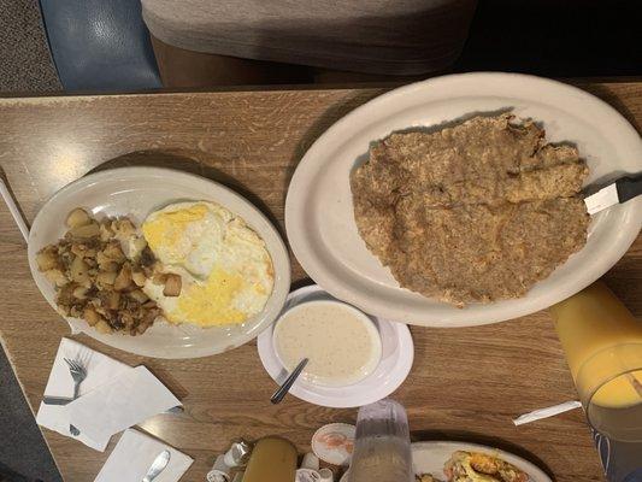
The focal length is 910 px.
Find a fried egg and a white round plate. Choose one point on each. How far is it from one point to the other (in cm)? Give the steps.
Fried egg: pixel (208, 264), depth ≈ 97.9 cm
White round plate: pixel (136, 206), depth ≈ 98.2 cm
Difference in the image plane ≈ 10.0 cm
Depth difference = 98.2 − 97.9 = 0.3 cm
Straight-line distance = √(difference in the image plane² + depth difference²) = √(10.0² + 0.3²) = 10.0 cm
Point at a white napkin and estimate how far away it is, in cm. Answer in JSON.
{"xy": [65, 386], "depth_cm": 110.6}
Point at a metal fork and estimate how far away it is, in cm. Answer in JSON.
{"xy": [77, 382], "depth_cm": 109.9}
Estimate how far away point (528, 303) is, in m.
0.924
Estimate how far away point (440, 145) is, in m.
0.864
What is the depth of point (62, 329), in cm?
107.7
